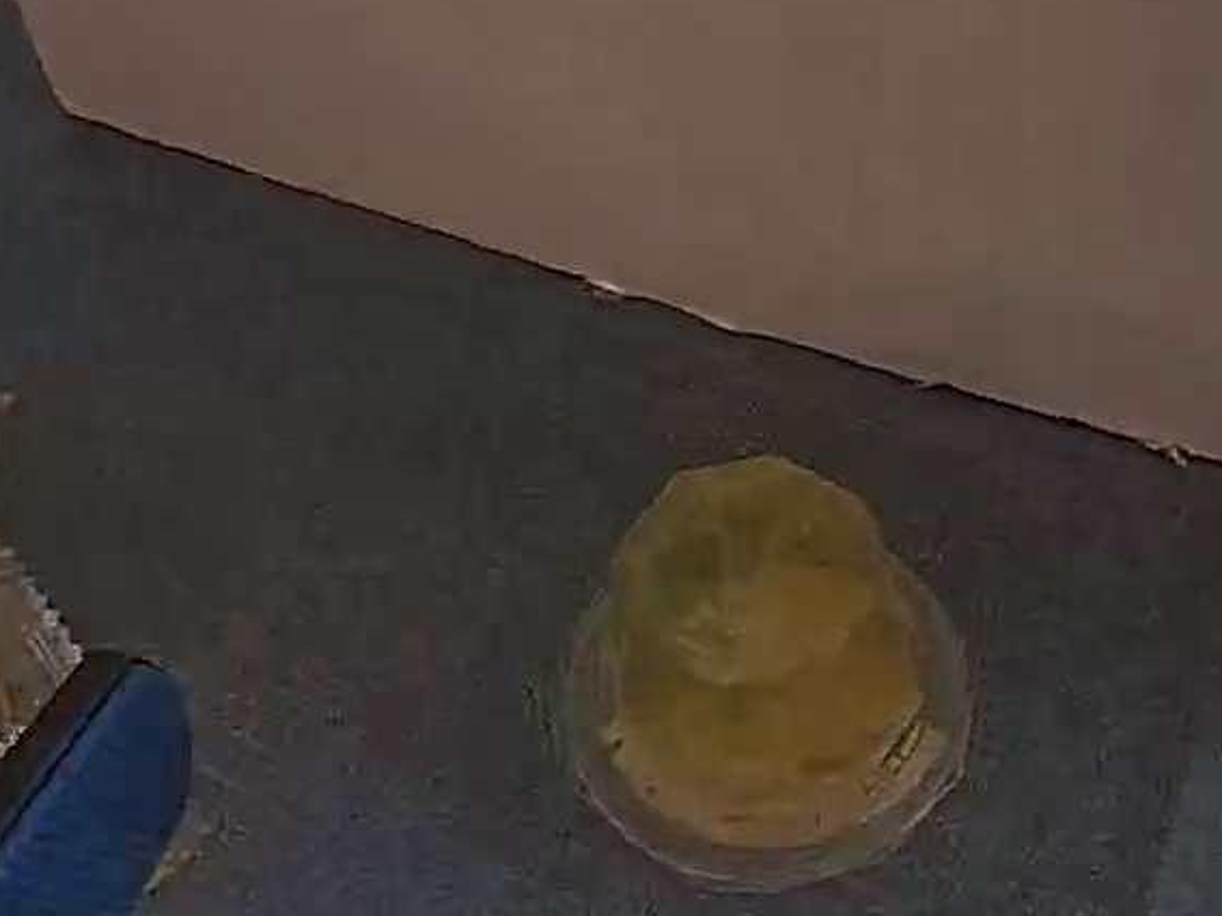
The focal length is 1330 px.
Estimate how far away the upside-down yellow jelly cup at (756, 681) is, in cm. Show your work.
Actual span ~ 4.5 cm
Edges: (602, 801), (907, 565)
Span in the image = sqrt((907 - 602)**2 + (801 - 565)**2) = 386 px
Depth = focal length * actual span / span in the image = 1330 * 4.5 / 386 = 15.5 cm
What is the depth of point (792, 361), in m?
0.18
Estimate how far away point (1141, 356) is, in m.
0.16
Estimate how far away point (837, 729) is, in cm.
14.1
